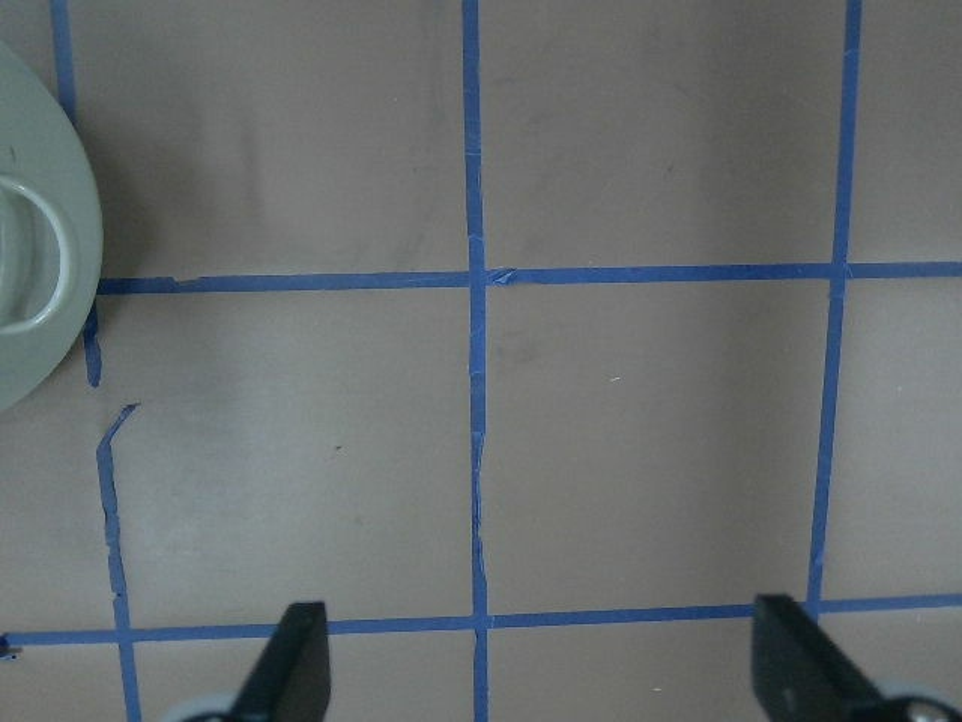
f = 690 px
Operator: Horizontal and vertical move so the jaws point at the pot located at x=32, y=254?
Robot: Left 23.0cm; up 9.3cm
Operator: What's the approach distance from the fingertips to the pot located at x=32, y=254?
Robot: ~18.3cm
